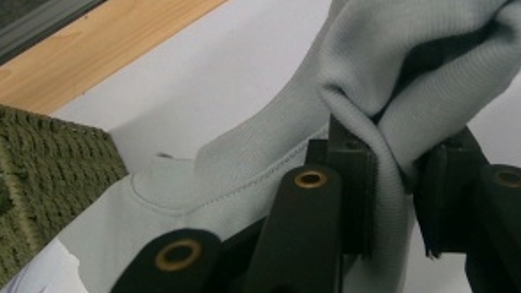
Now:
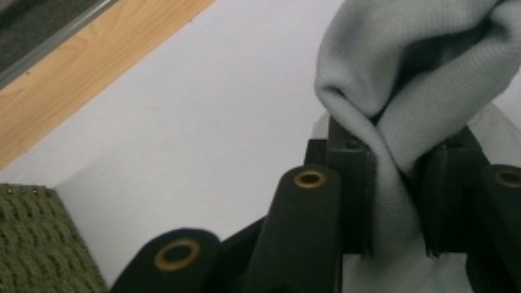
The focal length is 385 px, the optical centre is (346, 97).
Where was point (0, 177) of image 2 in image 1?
[60, 115]
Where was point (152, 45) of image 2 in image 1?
[211, 4]
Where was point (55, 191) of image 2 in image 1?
[110, 135]
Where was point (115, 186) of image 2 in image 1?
[168, 137]
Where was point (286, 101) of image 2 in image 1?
hidden
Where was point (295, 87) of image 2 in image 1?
hidden
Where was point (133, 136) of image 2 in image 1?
[188, 92]
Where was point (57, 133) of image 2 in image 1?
[114, 79]
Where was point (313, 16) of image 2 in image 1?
out of view
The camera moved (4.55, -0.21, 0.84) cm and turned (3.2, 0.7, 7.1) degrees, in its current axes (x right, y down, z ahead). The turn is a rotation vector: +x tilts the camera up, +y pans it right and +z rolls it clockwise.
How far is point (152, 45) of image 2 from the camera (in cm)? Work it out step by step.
In image 1: (211, 4)
Lens distortion: small
Corrected for the turn = (211, 4) rotated by (-3.2, -0.7, -7.1) degrees = (198, 44)
Parallax in x = 198 - 152 = 46 px
Pixels from centre = 198 - 346 = -148 px
Depth = (focal length · move right - pixels from centre · move ahead) / parallax = (385 · 4.55 - (-148) · 0.84) / 46 = (1751.75 - (-124.32)) / 46 = 1876.07 / 46 = 40.8 cm
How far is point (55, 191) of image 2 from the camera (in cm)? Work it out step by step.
In image 1: (110, 135)
Lens distortion: small
Corrected for the turn = (110, 135) rotated by (-3.2, -0.7, -7.1) degrees = (109, 187)
Parallax in x = 109 - 55 = 54 px
Pixels from centre = 109 - 346 = -237 px
Depth = (focal length · move right - pixels from centre · move ahead) / parallax = (385 · 4.55 - (-237) · 0.84) / 54 = (1751.75 - (-199.08)) / 54 = 1950.83 / 54 = 36.1 cm
